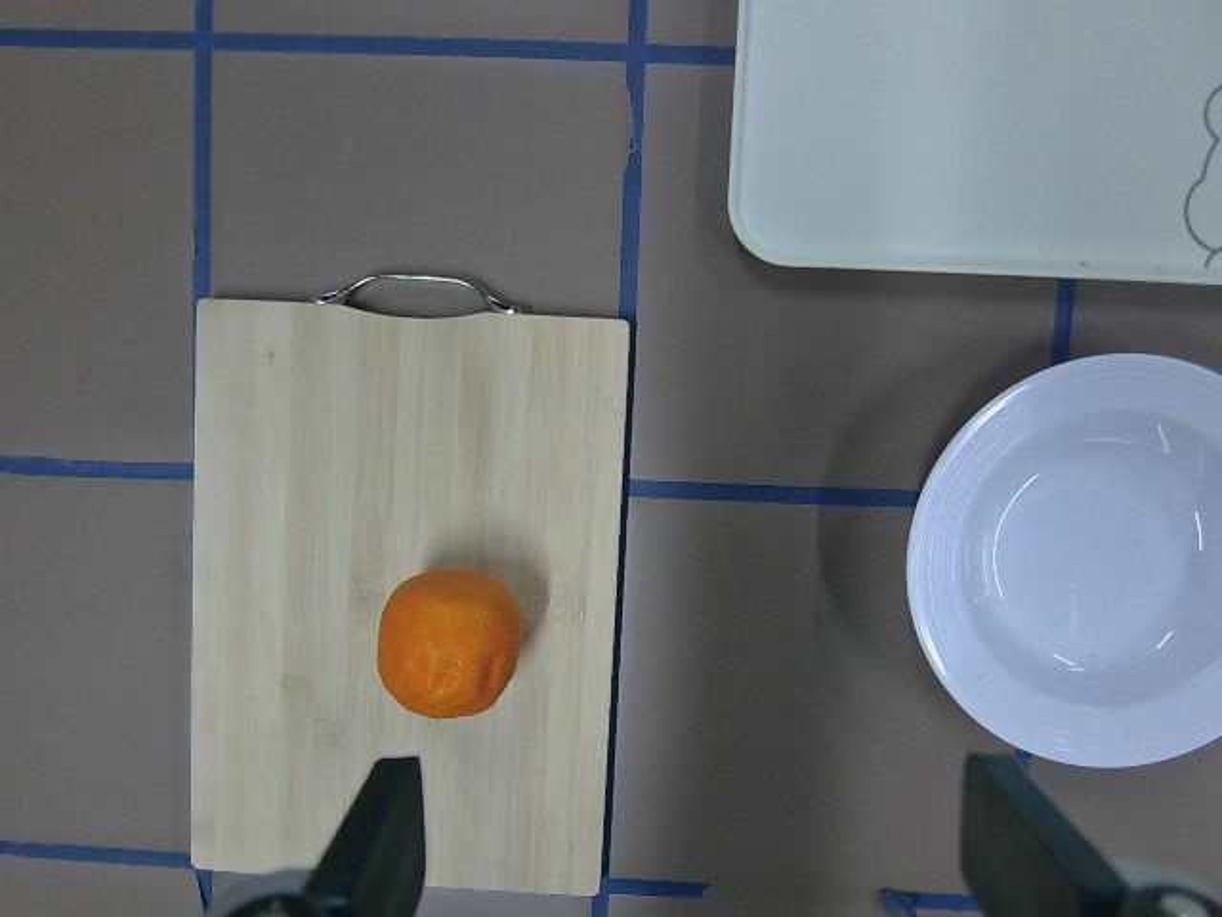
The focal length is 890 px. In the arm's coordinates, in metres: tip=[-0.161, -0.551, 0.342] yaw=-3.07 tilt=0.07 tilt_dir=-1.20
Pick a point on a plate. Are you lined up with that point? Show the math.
Plate: pixel (1066, 535)
Where the gripper would land: (656, 535)
Offset right in the picture ≈ 0.228 m
Offset up in the picture ≈ -0.004 m
Picture right, in the arm's axes = (cos(yaw), sin(yaw)) = (cos(-3.07), sin(-3.07)) = (-0.997, -0.072)
Picture up, in the arm's axes = (-sin(yaw), cos(yaw)) = (0.072, -0.997)
Move = offset right × picture right + offset up × picture up = 0.228 × (-0.997, -0.072) + (-0.004) × (0.072, -0.997) = (-0.228, -0.012) m
Goal = tip + move = (-0.161, -0.551) + (-0.228, -0.012) = (-0.389, -0.563) m
Distance to move = √((-0.228)² + (-0.012)²) = 0.228 m
Lined up (within 0.02 m)? 0.228 ≥ 0.02, so no
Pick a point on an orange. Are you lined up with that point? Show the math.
Orange: pixel (451, 621)
Where the gripper would land: (656, 535)
Offset right in the picture ≈ -0.101 m
Offset up in the picture ≈ -0.030 m
Picture right, in the arm's axes = (cos(yaw), sin(yaw)) = (cos(-3.07), sin(-3.07)) = (-0.997, -0.072)
Picture up, in the arm's axes = (-sin(yaw), cos(yaw)) = (0.072, -0.997)
Move = offset right × picture right + offset up × picture up = -0.101 × (-0.997, -0.072) + (-0.030) × (0.072, -0.997) = (0.099, 0.037) m
Goal = tip + move = (-0.161, -0.551) + (0.099, 0.037) = (-0.062, -0.514) m
Distance to move = √(0.099² + 0.037²) = 0.106 m
Lined up (within 0.02 m)? 0.106 ≥ 0.02, so no
